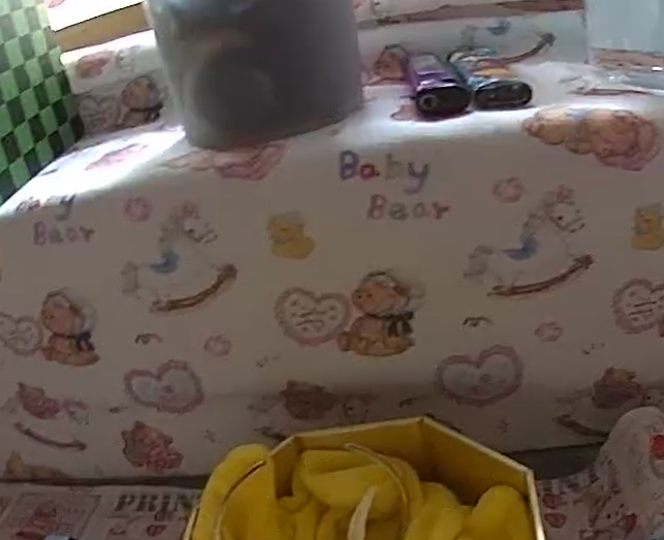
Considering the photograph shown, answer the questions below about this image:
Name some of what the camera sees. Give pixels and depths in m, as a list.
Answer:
- bear-print ledge (473, 282): 0.230 m
- grey tub (256, 55): 0.221 m

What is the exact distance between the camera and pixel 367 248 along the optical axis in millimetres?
227

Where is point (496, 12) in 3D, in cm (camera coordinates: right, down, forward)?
(7.9, -13.0, 29.1)

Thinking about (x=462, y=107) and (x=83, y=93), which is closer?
(x=462, y=107)

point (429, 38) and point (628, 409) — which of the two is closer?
point (628, 409)

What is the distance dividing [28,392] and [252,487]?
13.7 cm

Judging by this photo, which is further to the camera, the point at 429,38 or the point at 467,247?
the point at 429,38

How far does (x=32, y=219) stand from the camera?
0.23 metres

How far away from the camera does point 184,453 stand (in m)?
0.28

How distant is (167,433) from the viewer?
27.7cm

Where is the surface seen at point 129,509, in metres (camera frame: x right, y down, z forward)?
(-0.097, 0.110, 0.273)

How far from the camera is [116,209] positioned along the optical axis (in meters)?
0.23

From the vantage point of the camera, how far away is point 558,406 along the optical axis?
251 millimetres

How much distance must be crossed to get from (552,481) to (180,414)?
16.5cm

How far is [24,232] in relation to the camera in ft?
0.77

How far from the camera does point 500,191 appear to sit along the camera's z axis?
8.33 inches

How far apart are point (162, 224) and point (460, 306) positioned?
0.12 m

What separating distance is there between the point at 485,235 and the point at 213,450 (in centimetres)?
15.7
